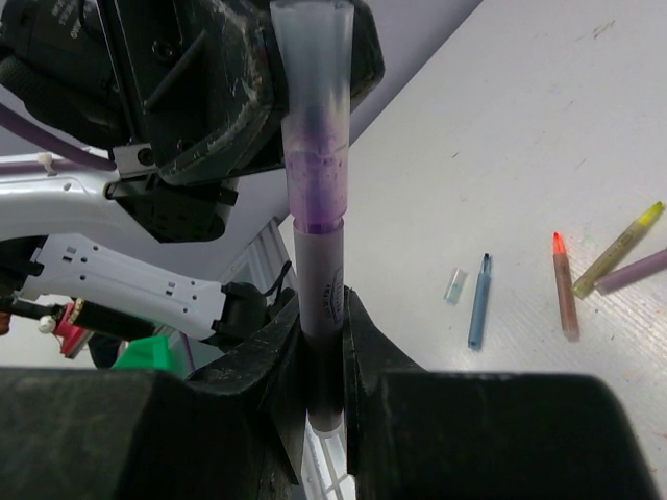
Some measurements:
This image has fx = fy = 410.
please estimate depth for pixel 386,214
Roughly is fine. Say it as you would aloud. Sixty centimetres
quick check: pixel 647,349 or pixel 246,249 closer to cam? Pixel 647,349
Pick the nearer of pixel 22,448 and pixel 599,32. Pixel 22,448
